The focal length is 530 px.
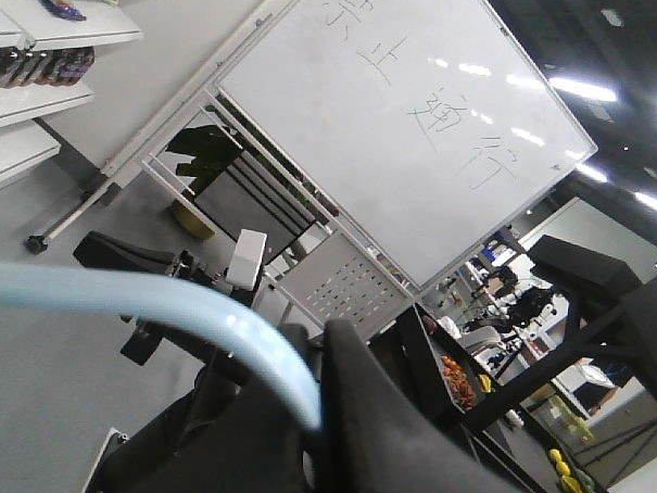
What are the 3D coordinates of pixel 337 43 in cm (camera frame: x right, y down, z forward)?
(3.2, -75.9, 199.3)

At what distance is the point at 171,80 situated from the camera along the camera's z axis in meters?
2.223

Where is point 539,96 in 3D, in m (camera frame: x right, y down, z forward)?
(0.811, -0.581, 2.083)

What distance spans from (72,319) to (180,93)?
1.023m

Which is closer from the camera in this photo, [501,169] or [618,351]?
[618,351]

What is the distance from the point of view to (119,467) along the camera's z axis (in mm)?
400

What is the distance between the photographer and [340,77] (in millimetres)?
2025

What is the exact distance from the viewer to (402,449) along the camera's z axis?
0.238ft

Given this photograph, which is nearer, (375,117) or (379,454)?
(379,454)

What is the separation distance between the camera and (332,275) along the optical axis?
7.356 ft

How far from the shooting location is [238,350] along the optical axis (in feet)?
0.271

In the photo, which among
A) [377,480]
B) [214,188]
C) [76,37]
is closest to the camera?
[377,480]

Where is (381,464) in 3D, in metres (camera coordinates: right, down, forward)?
(0.007, 0.027, 0.068)

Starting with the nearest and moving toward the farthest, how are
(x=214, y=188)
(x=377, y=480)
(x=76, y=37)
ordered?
(x=377, y=480) → (x=76, y=37) → (x=214, y=188)

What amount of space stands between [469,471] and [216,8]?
93.34 inches

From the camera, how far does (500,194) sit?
7.177 ft

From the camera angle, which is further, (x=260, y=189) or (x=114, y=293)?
(x=260, y=189)

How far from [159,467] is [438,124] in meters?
1.934

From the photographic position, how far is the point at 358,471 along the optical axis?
68mm

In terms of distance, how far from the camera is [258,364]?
9.3 cm

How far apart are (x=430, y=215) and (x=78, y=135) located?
1537mm

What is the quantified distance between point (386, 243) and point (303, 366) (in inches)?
83.53

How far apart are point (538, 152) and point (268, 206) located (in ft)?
3.552
